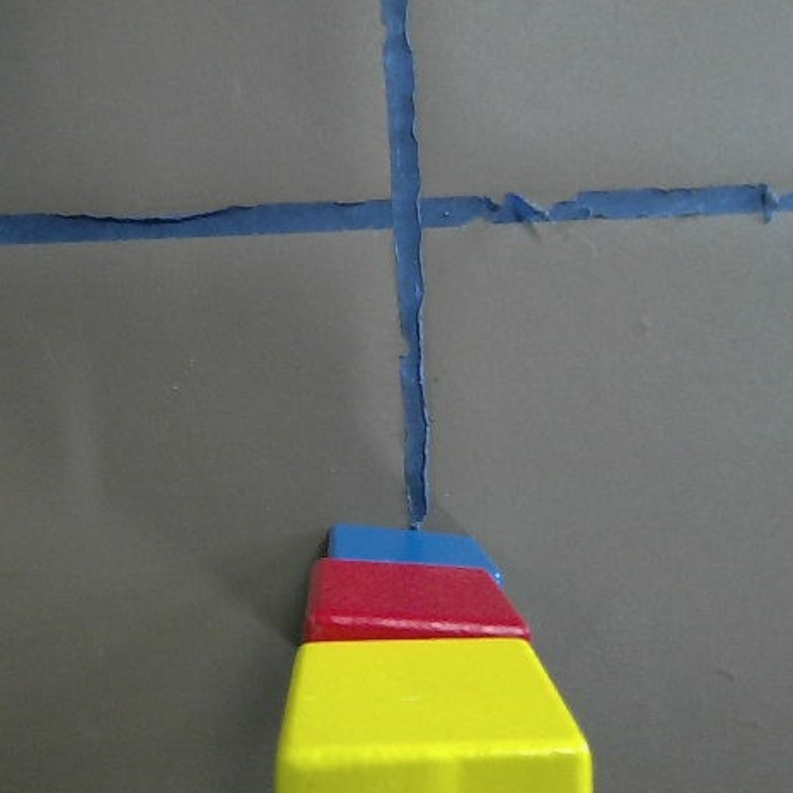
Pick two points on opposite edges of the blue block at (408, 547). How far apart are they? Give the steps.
Real span ≈ 5.1 cm
Edges: (331, 536), (492, 560)
Apparent span = √((492 - 331)² + (560 - 536)²) = 163 px
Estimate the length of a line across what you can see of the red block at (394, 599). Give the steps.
Real span ≈ 5.1 cm
Edges: (309, 599), (507, 599)
Apparent span = 507 - 309 = 198 px
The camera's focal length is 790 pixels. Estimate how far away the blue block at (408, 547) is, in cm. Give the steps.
Depth = focal length · real span / apparent span = 790 · 5.1 / 163 = 24.7 cm
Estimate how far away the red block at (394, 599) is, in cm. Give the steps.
Depth = focal length · real span / apparent span = 790 · 5.1 / 198 = 20.3 cm
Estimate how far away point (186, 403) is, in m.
0.265
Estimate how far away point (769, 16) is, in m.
0.271
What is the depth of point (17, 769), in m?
0.267
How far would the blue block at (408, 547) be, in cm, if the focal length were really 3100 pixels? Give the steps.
Depth = focal length · real span / apparent span = 3100 · 5.1 / 163 = 97.0 cm
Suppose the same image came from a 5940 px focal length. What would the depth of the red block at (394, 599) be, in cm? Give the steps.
Depth = focal length · real span / apparent span = 5940 · 5.1 / 198 = 153.0 cm
